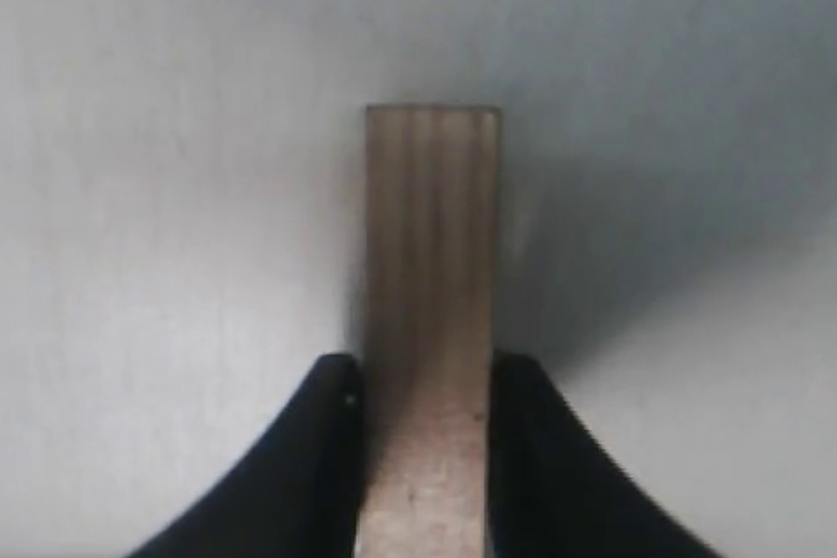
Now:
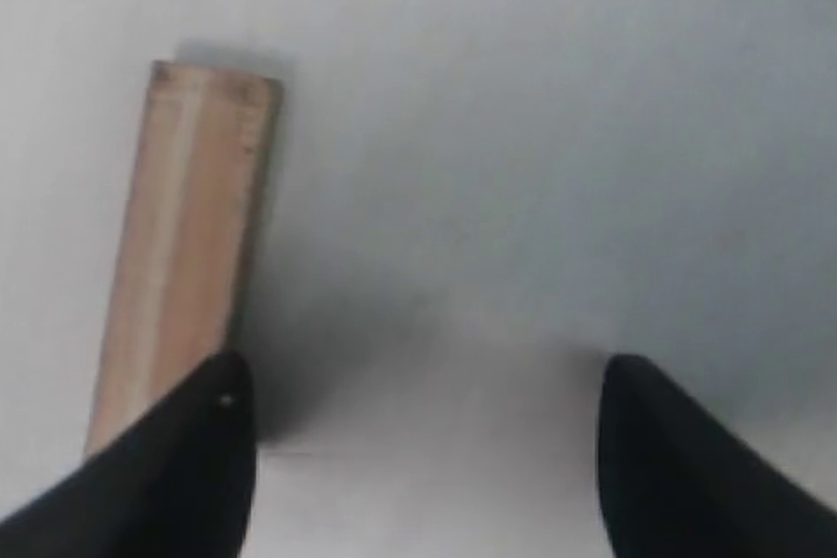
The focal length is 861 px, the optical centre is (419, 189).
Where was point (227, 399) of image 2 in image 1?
on the gripper
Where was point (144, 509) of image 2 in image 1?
on the gripper
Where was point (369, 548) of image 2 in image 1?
out of view
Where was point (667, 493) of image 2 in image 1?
on the gripper
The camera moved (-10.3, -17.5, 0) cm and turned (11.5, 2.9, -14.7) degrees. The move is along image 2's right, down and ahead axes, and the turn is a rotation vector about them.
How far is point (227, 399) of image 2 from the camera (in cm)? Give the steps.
In image 1: it moves with the camera, so can't triangulate
Depth ≈ 10.3 cm
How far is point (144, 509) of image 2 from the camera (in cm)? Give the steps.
In image 1: it moves with the camera, so can't triangulate
Depth ≈ 7.9 cm
